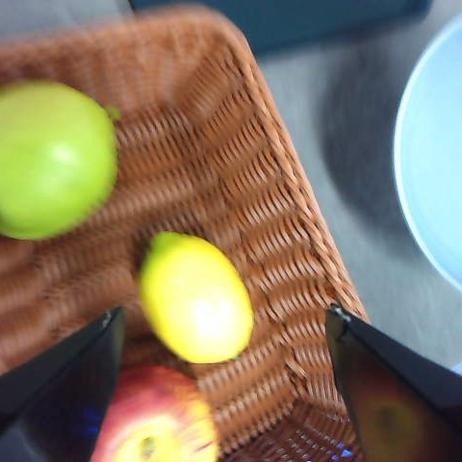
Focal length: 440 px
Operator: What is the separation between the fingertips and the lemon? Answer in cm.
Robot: ~10.2 centimetres.
